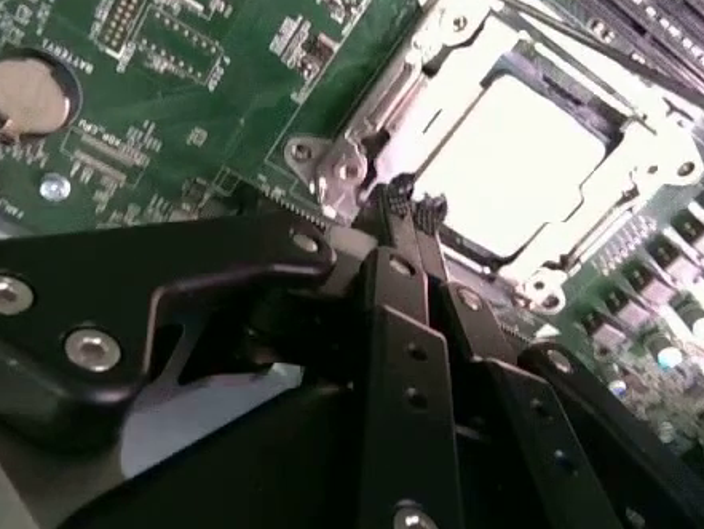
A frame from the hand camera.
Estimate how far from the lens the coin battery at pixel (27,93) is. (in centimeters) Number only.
15

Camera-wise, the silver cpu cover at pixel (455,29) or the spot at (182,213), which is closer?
silver cpu cover at pixel (455,29)

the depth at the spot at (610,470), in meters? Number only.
0.10

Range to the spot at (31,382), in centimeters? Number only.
7

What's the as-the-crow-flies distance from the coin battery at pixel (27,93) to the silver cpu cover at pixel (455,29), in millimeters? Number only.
106

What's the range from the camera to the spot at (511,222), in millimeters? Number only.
179

